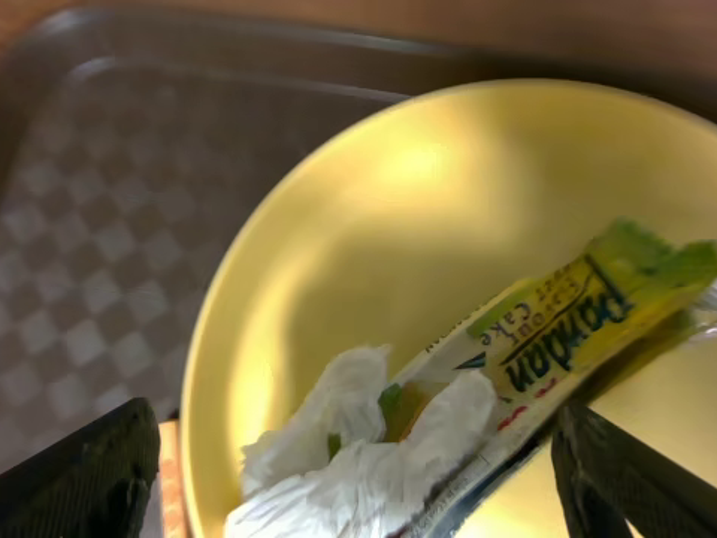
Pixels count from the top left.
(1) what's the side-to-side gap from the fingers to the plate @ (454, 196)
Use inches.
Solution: right by 1.3 inches
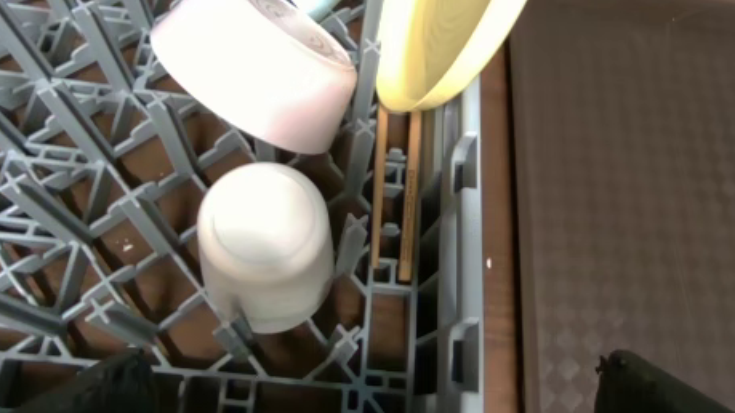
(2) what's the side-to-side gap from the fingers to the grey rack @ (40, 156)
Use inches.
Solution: left by 8.1 inches
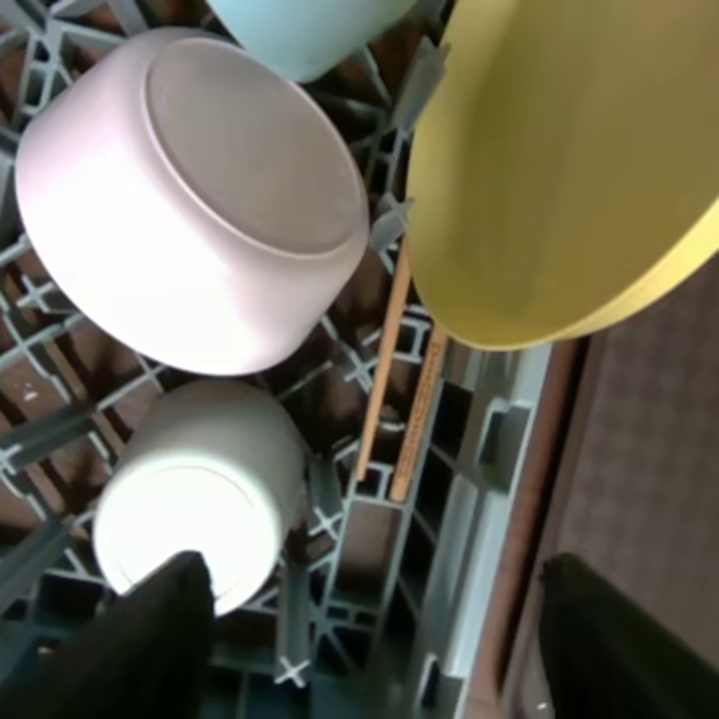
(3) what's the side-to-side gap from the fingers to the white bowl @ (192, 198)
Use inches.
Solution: left by 1.9 inches
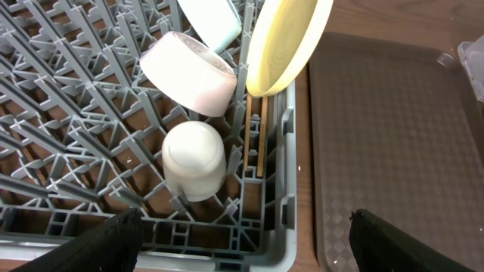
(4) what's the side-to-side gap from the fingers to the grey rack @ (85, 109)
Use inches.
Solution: left by 8.4 inches
